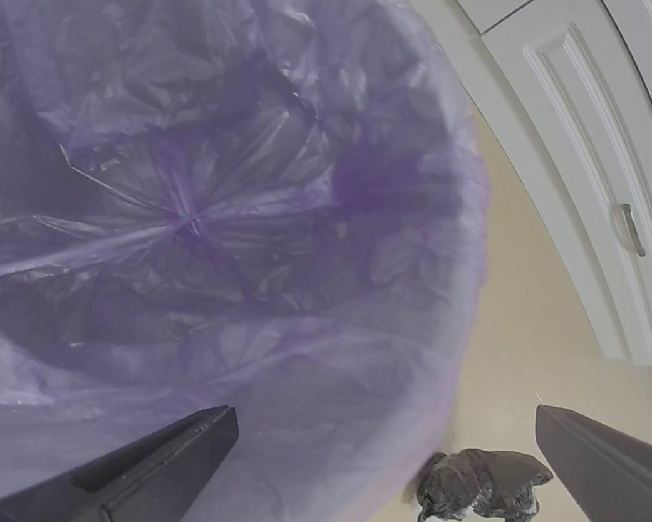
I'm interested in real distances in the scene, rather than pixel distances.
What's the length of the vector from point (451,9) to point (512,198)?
33.2 centimetres.

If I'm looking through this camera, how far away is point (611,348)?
57.2 centimetres.

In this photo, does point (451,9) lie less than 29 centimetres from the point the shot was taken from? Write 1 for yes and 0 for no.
0

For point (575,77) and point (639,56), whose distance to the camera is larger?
Point (575,77).

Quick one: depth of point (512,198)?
50.1 centimetres.

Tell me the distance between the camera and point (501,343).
45.5 centimetres.

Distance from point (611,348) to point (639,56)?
64.5 centimetres.

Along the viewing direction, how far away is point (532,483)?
23.3 centimetres.

